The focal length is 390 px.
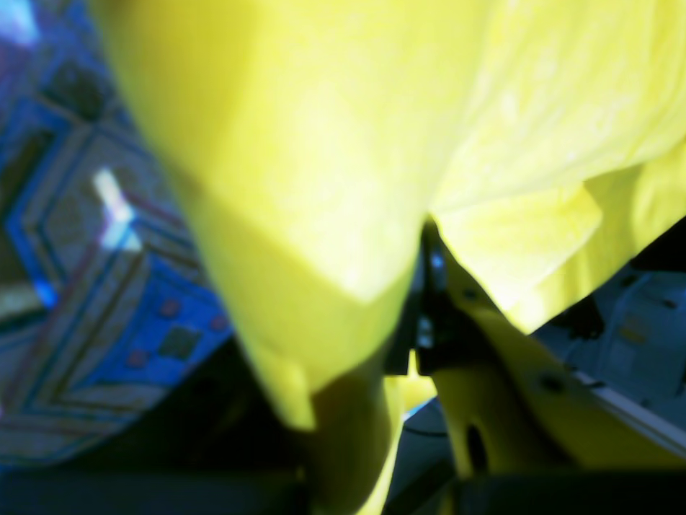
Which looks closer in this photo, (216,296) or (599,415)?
(599,415)

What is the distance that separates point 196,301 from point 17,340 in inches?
1.25

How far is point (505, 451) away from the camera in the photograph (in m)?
0.064

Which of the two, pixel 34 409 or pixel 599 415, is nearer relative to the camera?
pixel 599 415

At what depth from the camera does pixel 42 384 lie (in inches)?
3.35

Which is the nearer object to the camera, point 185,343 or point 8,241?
point 8,241

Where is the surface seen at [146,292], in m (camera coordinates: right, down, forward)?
(-0.042, 0.008, 0.090)

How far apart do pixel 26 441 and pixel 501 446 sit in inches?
3.74

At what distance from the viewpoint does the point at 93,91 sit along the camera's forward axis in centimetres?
7.2

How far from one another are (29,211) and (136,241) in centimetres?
1.7

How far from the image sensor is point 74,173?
0.076 m

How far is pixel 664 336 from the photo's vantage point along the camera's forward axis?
1.877 metres

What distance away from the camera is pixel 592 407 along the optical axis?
56mm

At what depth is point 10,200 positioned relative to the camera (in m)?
0.073

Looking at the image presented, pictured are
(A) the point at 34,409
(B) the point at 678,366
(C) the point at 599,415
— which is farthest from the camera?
(B) the point at 678,366

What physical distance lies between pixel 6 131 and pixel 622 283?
2605mm

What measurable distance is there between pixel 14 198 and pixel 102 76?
0.026 meters

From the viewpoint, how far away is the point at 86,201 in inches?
3.09

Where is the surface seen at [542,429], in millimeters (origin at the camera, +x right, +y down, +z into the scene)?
(28, 24, 52)

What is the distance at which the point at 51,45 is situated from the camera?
6.8cm

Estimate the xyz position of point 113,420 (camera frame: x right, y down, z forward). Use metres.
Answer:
(-0.052, 0.038, 0.096)

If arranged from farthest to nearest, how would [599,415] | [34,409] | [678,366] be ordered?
[678,366] > [34,409] > [599,415]
